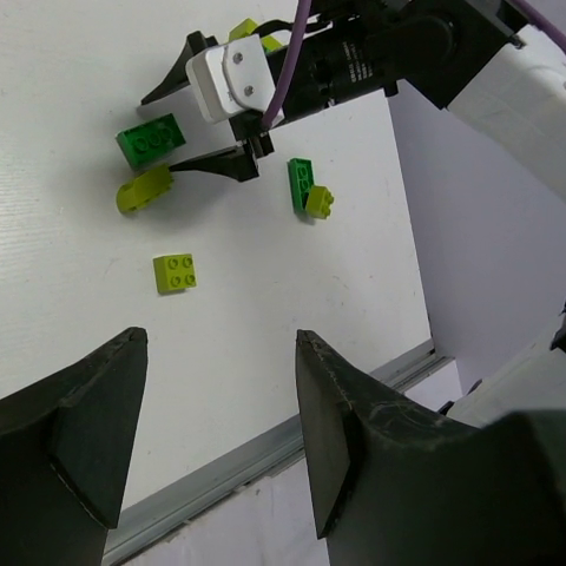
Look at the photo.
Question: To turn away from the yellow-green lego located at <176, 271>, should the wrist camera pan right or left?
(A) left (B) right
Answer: B

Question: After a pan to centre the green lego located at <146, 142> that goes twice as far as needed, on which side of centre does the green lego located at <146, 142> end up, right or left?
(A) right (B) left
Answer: A

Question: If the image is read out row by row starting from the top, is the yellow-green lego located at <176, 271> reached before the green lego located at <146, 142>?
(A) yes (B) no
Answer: B

